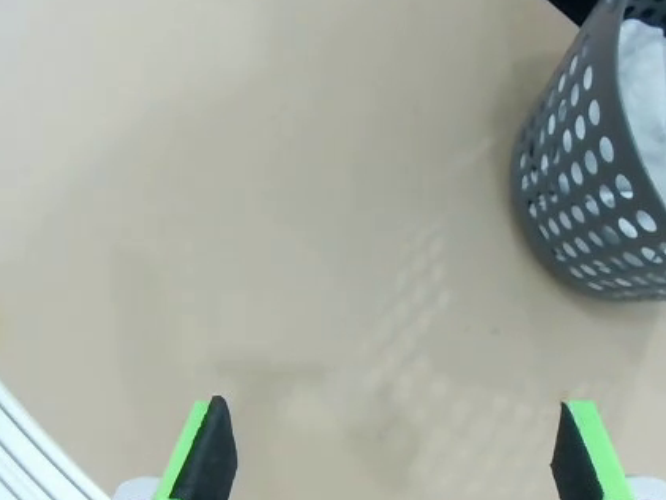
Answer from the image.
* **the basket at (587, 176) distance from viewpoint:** 0.312 m
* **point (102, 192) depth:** 0.418 m
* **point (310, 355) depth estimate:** 0.409 m
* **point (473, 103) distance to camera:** 0.471 m
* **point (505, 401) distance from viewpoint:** 0.417 m
